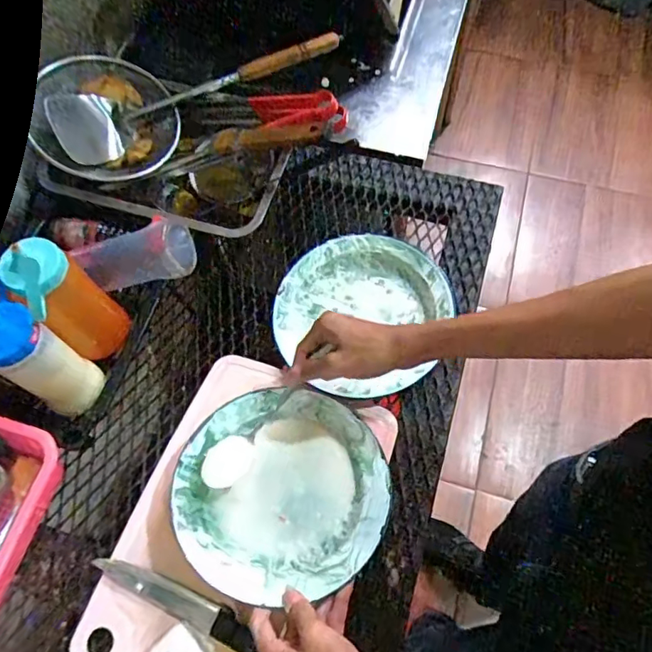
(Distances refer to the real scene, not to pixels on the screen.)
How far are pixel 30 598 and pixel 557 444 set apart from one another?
3.830 ft

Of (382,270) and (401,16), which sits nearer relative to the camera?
(382,270)

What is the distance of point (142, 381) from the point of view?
2.116 ft

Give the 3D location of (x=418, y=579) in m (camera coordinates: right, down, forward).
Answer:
(0.094, 0.259, 0.539)

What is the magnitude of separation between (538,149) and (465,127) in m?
0.26

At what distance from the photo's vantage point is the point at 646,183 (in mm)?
1684

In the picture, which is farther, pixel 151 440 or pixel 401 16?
pixel 401 16

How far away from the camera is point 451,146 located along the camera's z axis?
66.04 inches

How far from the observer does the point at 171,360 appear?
2.172ft

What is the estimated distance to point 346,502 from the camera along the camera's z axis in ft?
1.80

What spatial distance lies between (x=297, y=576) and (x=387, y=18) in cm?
75.0

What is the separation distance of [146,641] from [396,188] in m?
0.61

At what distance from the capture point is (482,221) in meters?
0.71

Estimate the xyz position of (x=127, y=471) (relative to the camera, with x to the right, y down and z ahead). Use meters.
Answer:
(-0.223, 0.164, 0.595)

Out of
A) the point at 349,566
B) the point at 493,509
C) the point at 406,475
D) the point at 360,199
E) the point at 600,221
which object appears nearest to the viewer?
the point at 349,566

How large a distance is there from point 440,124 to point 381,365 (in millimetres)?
1398

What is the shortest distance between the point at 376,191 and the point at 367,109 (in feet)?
0.48

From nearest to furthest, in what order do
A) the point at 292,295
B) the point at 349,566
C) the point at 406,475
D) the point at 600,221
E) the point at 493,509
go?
the point at 349,566, the point at 406,475, the point at 292,295, the point at 493,509, the point at 600,221

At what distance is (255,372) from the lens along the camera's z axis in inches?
24.70

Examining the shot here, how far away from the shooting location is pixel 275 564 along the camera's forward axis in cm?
51.8

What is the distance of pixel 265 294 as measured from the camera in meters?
0.71

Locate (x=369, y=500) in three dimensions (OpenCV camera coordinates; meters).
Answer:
(0.045, 0.178, 0.538)

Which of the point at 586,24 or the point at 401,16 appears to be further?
the point at 586,24
